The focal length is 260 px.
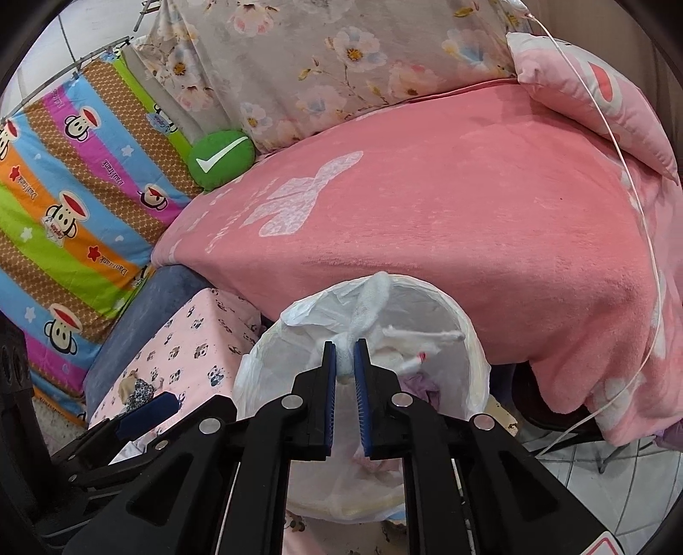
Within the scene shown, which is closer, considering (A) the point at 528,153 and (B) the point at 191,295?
(A) the point at 528,153

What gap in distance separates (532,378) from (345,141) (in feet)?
2.156

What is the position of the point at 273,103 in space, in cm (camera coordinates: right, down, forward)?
(-27.5, -72.6, 83.1)

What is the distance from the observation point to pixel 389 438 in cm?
6.7

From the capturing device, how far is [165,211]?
98.4 cm

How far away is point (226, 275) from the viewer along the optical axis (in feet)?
1.815

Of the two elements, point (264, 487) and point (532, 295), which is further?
point (532, 295)

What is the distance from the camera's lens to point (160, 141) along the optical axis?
88.5 centimetres

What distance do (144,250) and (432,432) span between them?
4.191 feet

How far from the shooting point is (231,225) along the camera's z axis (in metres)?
0.572

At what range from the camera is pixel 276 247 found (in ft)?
1.280

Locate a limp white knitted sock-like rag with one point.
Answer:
(372, 308)

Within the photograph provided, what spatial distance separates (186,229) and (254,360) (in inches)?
31.65

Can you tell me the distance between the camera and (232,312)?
53.2 centimetres

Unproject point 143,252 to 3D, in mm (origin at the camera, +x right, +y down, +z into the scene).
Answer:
(-891, -158, 926)

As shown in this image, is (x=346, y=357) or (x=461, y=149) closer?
(x=346, y=357)

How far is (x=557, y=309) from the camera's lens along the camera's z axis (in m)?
0.186

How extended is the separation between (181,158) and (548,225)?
1407 millimetres
